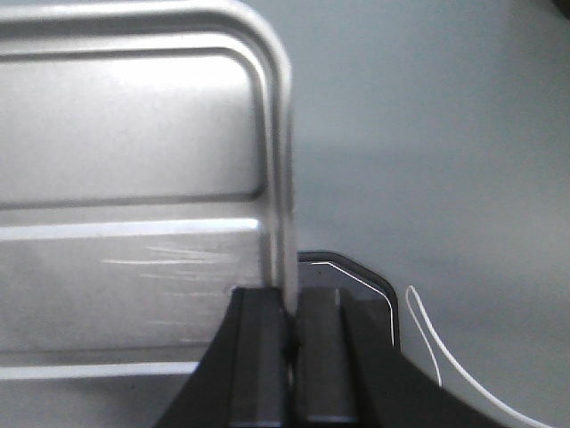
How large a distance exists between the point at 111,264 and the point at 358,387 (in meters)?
0.07

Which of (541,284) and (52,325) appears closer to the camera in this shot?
(52,325)

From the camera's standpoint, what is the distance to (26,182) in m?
0.12

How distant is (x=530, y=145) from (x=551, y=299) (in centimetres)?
36.2

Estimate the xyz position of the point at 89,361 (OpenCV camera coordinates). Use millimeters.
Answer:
(-56, 47, 129)

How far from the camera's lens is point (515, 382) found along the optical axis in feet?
3.27

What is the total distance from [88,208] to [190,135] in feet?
0.11

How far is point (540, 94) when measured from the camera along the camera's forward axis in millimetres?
1088

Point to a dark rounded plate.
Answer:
[362,286]

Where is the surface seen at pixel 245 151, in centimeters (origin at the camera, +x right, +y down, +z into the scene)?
(-1.1, -1.3, 12.1)

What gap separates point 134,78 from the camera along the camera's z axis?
0.390ft

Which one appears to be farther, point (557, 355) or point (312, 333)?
point (557, 355)

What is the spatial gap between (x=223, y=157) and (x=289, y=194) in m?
0.02

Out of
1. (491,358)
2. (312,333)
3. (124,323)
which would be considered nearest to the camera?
(312,333)

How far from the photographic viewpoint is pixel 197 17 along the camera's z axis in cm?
11.0

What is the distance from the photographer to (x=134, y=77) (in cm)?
11.9

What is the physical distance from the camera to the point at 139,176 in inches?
4.65

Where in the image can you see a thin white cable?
[443, 349]

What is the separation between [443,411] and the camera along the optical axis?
0.07m
